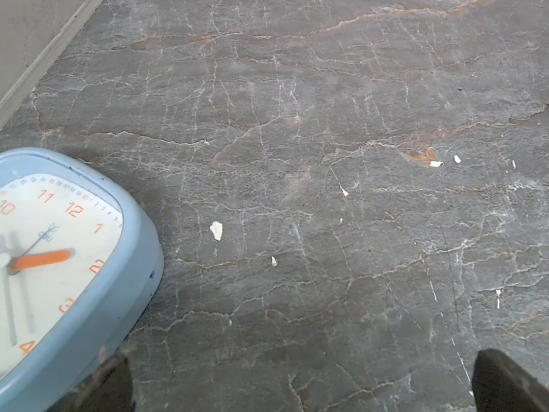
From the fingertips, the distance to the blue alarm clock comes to 12.4 cm.
